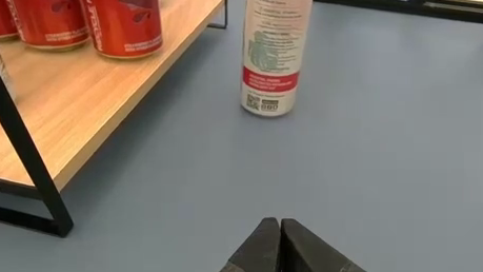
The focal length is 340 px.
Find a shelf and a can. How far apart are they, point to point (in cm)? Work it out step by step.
Shelf: pixel (87, 99), depth ≈ 27.0 cm
Can: pixel (272, 46), depth ≈ 29.0 cm
Gap in the image plane ≈ 15.6 cm
Depth gap = 29.0 - 27.0 = 2.0 cm
Total distance = √(gap in the image plane² + depth gap²) = √(15.6² + 2.0²) = 15.7 cm
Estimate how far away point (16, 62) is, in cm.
30.7
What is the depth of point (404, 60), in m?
0.478
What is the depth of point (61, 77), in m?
0.292
